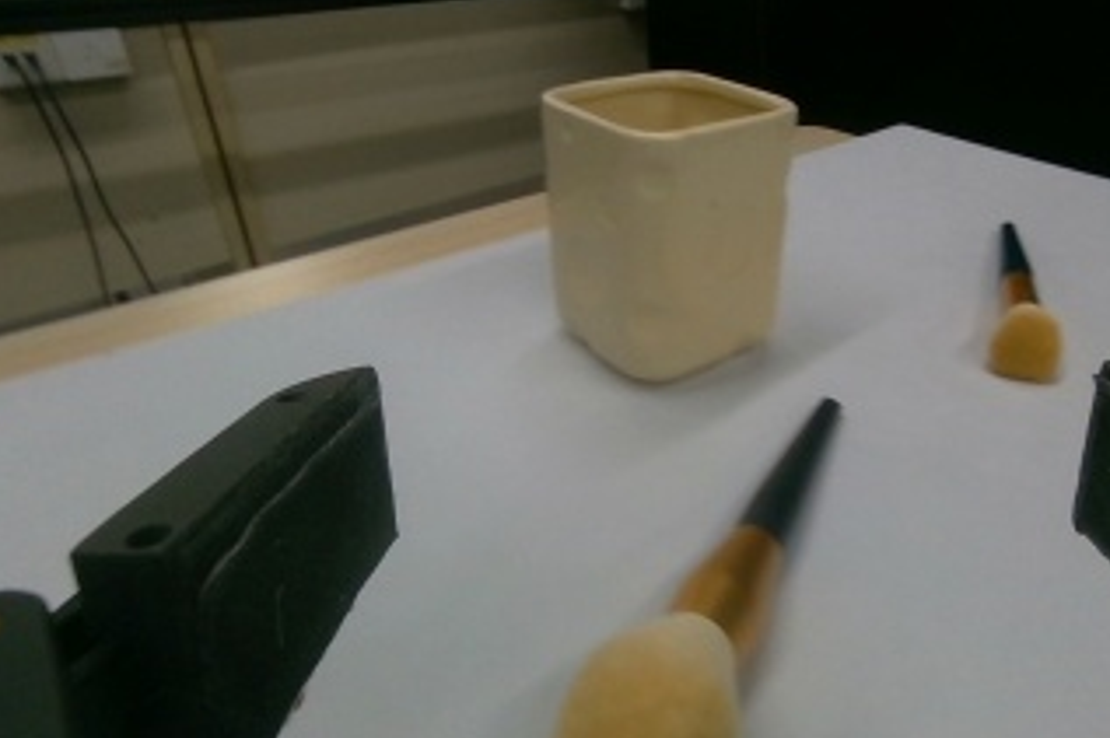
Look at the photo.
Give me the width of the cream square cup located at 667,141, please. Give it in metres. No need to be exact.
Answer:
~0.09 metres
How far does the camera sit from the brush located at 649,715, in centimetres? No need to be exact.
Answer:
~16 centimetres
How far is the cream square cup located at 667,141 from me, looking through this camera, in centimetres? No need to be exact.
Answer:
~26 centimetres
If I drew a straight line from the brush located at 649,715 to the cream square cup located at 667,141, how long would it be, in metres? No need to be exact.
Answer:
~0.18 metres
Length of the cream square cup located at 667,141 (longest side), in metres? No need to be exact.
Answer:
~0.14 metres
